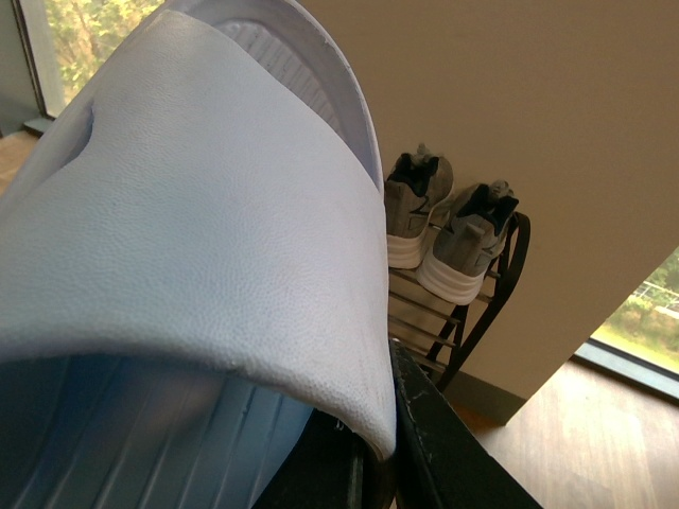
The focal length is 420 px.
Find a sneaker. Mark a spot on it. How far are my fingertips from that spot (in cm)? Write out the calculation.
Where the fingertips would meet: pixel (372, 354), depth ≈ 10.0 cm
Sneaker: pixel (418, 188), depth ≈ 52.2 cm
Ahead = object depth - fingertip depth = 52.2 - 10.0 = 42.2 cm
Right of the fingertips ≈ 8.9 cm
Down from the fingertips ≈ -11.1 cm
Straight-line distance = sqrt(ahead^2 + right^2 + down^2) = sqrt(42.2^2 + 8.9^2 + (-11.1)^2) = 44.5 cm
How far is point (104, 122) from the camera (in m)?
0.081
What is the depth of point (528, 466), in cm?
86.2
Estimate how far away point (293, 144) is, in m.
0.094
